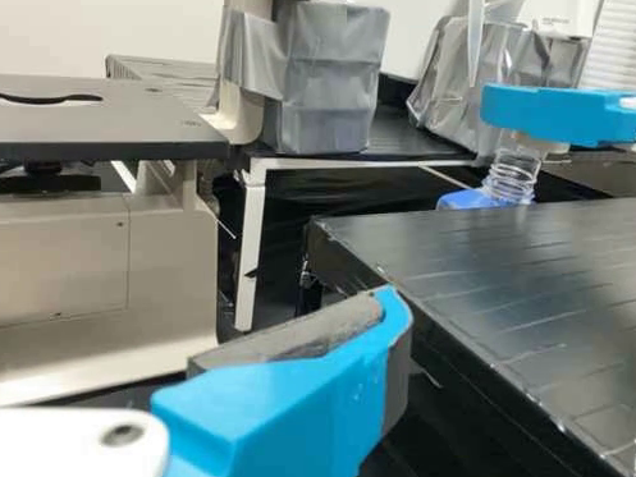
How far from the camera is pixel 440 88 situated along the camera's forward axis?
0.550 m

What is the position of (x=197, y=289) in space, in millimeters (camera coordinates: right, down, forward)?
(-89, 38, 414)

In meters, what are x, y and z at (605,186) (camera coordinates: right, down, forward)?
(0.374, -0.068, 0.725)

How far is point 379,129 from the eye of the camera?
1.858ft

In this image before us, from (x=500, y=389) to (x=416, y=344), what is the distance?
4.8 cm

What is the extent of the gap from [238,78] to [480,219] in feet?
0.631

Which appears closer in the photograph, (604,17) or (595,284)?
(595,284)

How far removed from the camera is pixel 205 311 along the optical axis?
16.73 inches

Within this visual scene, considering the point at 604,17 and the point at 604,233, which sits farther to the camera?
the point at 604,17

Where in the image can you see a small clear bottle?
(509, 173)

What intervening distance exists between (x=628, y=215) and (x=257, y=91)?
286 millimetres

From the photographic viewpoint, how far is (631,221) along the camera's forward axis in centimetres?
40.0

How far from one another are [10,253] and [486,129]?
0.387 m

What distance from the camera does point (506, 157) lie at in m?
0.431

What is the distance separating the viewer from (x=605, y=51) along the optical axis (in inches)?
20.63

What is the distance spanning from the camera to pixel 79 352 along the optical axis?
38.6cm

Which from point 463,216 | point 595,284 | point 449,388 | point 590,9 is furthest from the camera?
point 590,9

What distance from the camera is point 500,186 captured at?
420 millimetres
